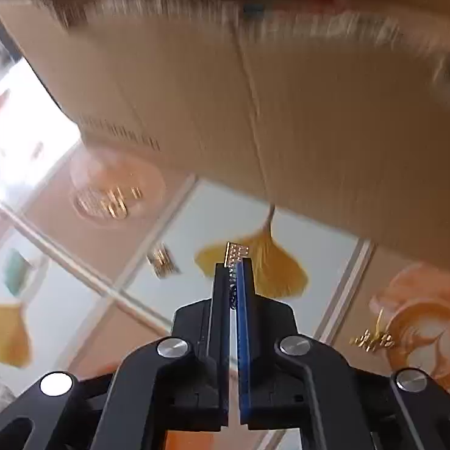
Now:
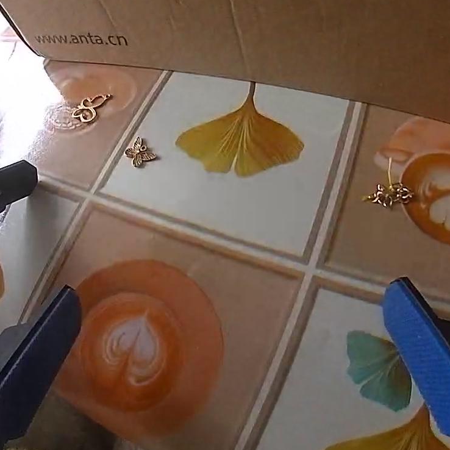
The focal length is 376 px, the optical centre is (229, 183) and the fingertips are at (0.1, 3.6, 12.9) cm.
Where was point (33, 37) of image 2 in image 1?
[70, 112]
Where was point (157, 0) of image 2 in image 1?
[187, 125]
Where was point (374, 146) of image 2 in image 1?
[371, 290]
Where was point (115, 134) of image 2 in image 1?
[141, 234]
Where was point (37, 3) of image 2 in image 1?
[74, 90]
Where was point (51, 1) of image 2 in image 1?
[87, 93]
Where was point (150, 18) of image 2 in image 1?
[181, 136]
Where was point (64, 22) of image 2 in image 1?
[100, 112]
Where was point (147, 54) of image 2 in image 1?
[177, 161]
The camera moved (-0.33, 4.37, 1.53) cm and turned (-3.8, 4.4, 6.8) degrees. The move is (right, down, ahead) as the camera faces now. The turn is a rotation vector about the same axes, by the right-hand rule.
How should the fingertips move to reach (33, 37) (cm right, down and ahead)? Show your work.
Same point in image 1: (70, 112)
Lens distortion: too large to triangulate
Depth by eye ≈ 19.7 cm
Right of the camera ≈ -12.1 cm
Down from the camera ≈ -9.0 cm
Offset = (right, down, depth) - fingertips = (-12.1, -9.0, 19.7) - (0.1, 3.6, 12.9) = (-12.2, -12.6, 6.8) cm
Would closing now pinch that exact spot? no
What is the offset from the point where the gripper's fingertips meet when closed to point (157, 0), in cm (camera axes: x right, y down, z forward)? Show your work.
Same point in image 1: (187, 125)
Lens distortion: too large to triangulate
Depth by eye ≈ 14.0 cm
Right of the camera ≈ -3.0 cm
Down from the camera ≈ -7.6 cm
Offset = (right, down, depth) - fingertips = (-3.0, -7.6, 14.0) - (0.1, 3.6, 12.9) = (-3.1, -11.2, 1.1) cm
Would closing now pinch that exact spot? no
